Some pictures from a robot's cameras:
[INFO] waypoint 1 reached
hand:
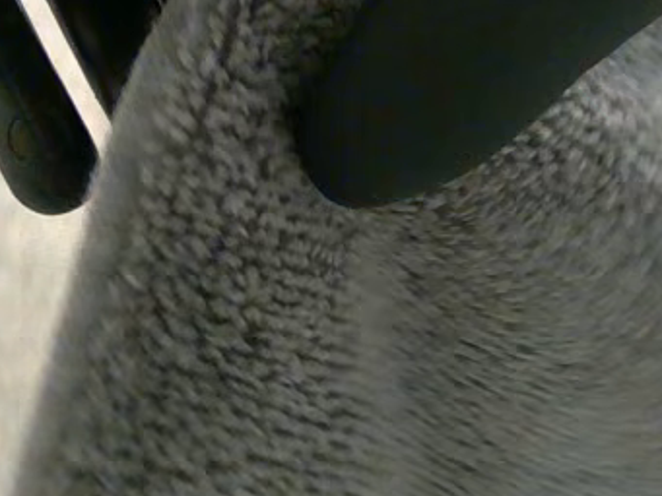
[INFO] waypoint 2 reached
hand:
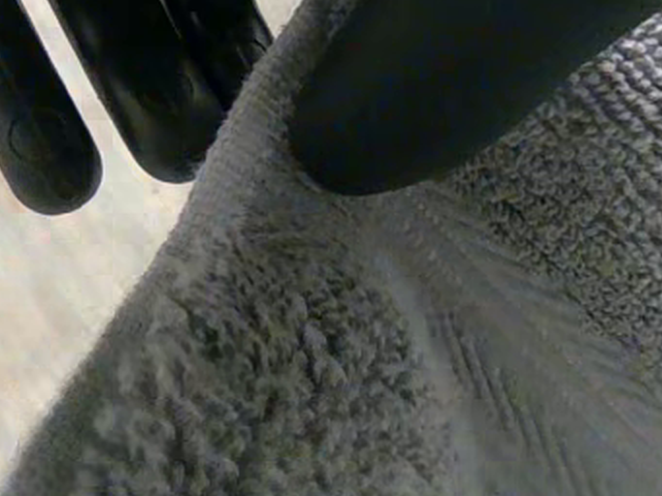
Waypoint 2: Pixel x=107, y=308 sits 67.1 centimeters from the camera.
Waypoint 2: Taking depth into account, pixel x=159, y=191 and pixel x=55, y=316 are 14.4 centimeters apart.
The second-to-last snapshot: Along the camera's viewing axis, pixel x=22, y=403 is 57.2 centimeters out.
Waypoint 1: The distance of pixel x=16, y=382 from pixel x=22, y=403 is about 1.7 centimeters.
